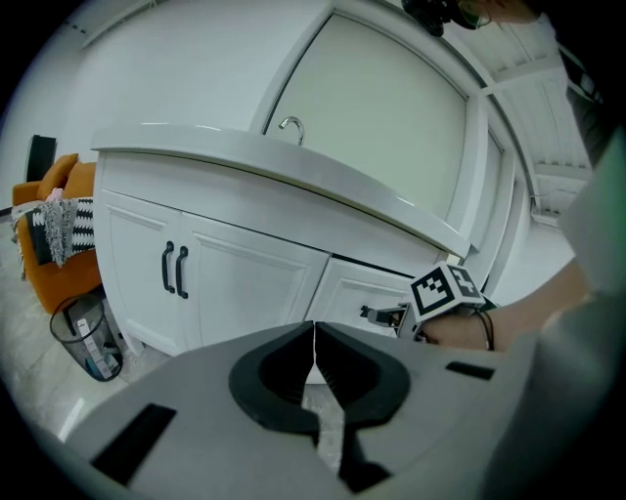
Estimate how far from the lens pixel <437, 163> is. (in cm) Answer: 88.1
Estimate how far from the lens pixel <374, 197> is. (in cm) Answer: 21.6
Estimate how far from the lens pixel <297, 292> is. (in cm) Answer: 29.8
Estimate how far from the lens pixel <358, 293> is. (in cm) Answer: 32.0
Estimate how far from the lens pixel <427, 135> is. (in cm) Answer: 79.7
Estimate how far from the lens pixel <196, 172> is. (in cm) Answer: 19.4
